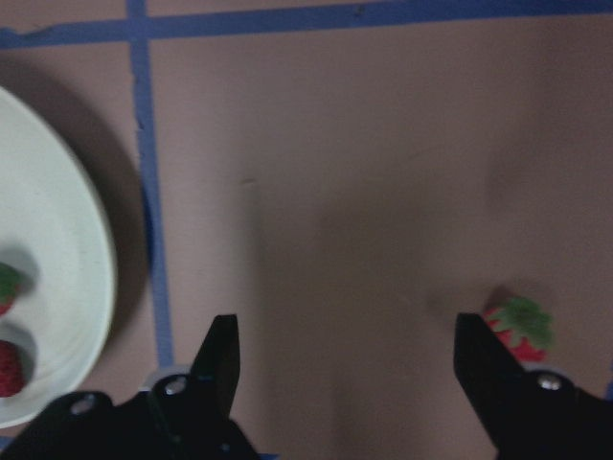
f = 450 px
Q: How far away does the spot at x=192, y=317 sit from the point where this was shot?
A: 9.4 inches, roughly.
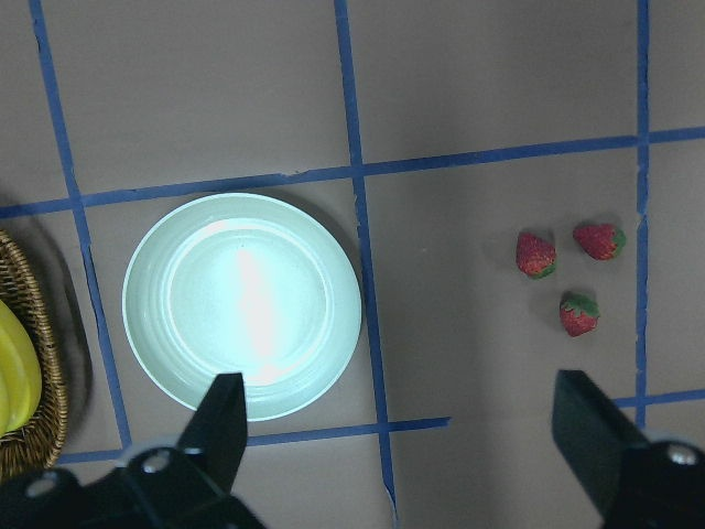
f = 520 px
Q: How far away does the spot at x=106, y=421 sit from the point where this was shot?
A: 18.7 inches, roughly.
